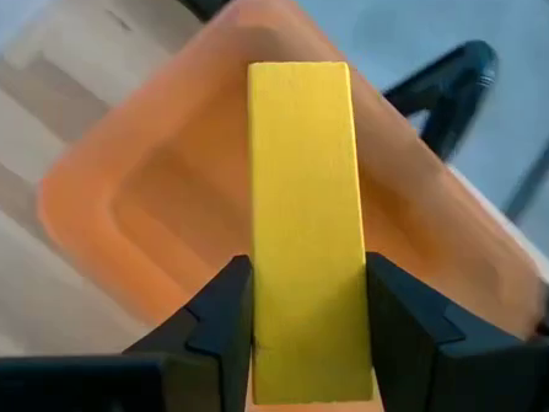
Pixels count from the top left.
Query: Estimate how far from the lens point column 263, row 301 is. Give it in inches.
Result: About 3.7 in.
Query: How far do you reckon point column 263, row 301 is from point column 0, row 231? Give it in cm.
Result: Approximately 16.3 cm.
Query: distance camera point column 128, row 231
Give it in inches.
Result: 8.0 in or so.
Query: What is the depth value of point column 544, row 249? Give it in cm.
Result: 133.5 cm.
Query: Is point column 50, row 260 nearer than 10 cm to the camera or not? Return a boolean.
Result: False
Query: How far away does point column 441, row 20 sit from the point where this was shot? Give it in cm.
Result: The camera is 126.8 cm from point column 441, row 20.
